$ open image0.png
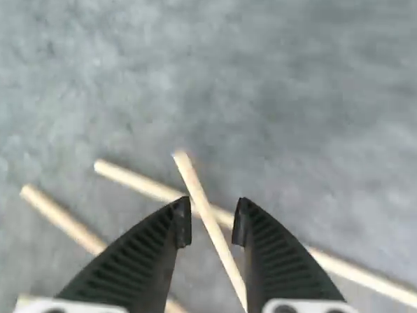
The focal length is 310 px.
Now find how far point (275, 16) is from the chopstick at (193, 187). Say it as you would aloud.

Eight centimetres.

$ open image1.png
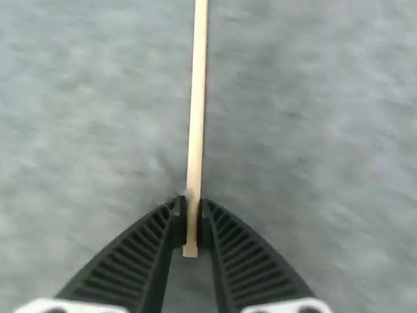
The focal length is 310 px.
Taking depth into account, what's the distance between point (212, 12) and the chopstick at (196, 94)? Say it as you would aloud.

Four centimetres.

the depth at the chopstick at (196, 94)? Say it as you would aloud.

Fifteen centimetres.

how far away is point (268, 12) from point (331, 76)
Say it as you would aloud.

Five centimetres.

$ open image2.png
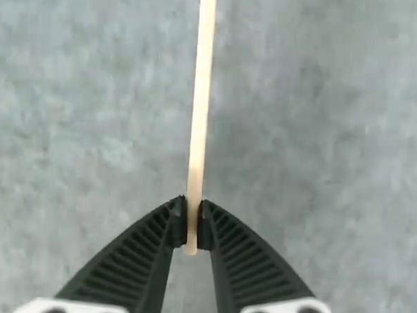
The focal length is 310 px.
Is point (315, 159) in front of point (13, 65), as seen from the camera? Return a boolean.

False

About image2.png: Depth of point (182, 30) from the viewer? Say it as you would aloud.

Fifteen centimetres.

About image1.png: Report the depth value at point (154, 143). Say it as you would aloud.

Fourteen centimetres.

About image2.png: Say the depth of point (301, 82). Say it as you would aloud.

Sixteen centimetres.

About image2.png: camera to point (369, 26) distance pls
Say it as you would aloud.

Sixteen centimetres.

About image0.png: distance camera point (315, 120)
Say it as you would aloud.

Fourteen centimetres.

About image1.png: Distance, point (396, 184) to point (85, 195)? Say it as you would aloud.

Thirteen centimetres.

